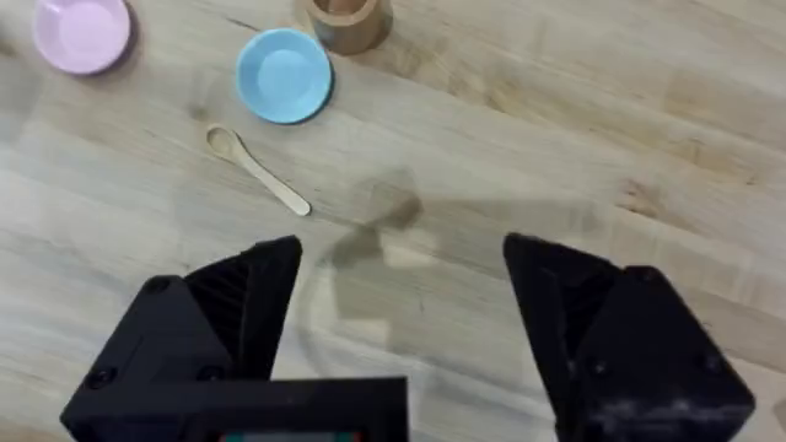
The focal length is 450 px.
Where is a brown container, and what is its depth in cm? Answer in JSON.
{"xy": [350, 19], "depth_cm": 32.9}
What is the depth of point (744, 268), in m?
0.394
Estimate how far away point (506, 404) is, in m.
0.388
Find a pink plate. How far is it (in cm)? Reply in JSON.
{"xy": [81, 31], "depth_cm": 37.6}
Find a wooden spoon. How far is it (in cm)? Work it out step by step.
Pixel: (259, 170)
Edge pixels: (205, 129), (311, 205)
Size in the image = sqrt((311 - 205)^2 + (205 - 129)^2) = 130 px
True size: about 11.2 cm
Depth = focal length * true size / size in the image = 450 * 11.2 / 130 = 38.8 cm
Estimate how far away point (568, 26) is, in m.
0.392
